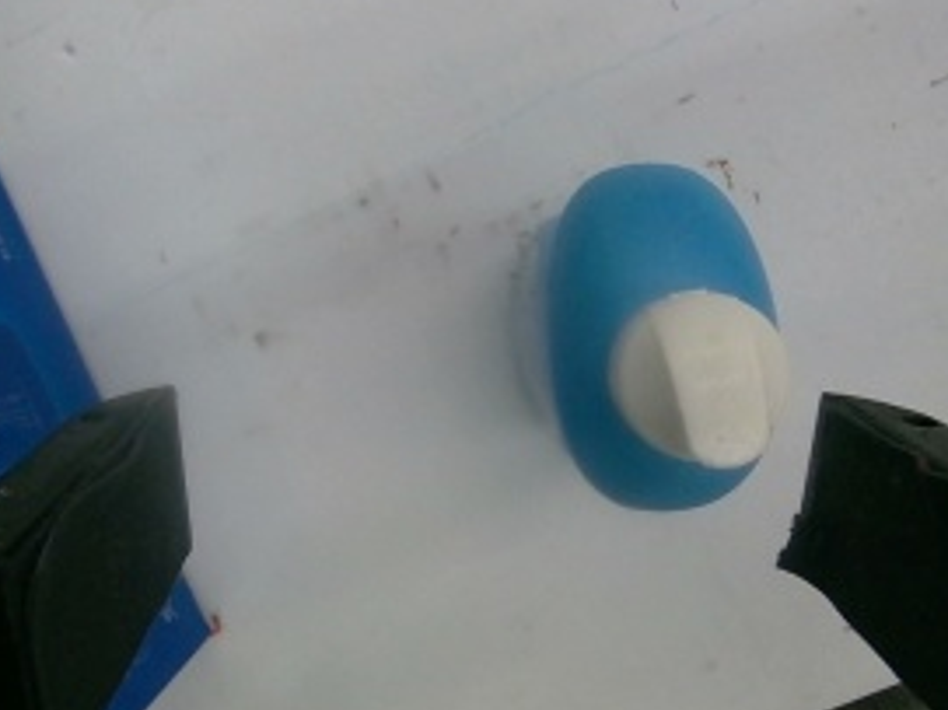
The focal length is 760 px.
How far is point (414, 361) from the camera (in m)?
0.34
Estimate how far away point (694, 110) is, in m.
0.32
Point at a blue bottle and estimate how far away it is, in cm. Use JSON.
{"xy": [662, 361], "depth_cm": 14.1}
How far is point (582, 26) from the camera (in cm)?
32.2
